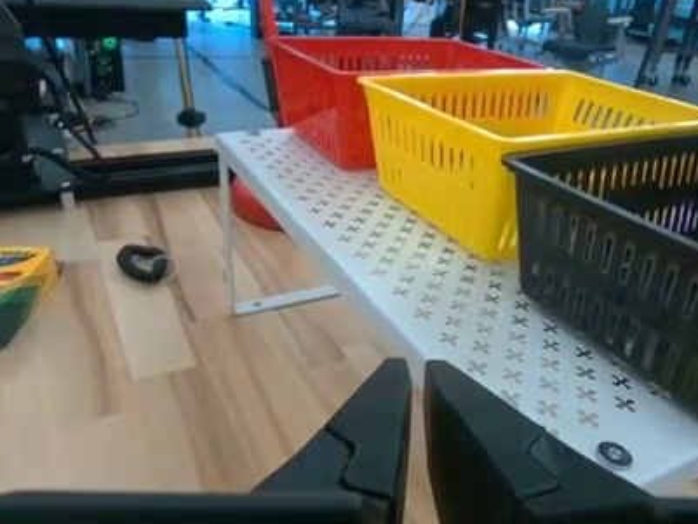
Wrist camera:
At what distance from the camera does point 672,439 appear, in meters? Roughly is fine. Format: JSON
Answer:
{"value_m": 0.15}
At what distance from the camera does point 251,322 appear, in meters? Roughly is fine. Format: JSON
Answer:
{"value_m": 0.43}
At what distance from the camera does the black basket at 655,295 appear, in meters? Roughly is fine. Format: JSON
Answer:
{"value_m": 0.16}
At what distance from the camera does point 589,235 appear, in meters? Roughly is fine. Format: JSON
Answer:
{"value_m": 0.17}
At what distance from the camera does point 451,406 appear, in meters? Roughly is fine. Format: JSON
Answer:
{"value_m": 0.08}
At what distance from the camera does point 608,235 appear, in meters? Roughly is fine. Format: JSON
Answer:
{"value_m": 0.16}
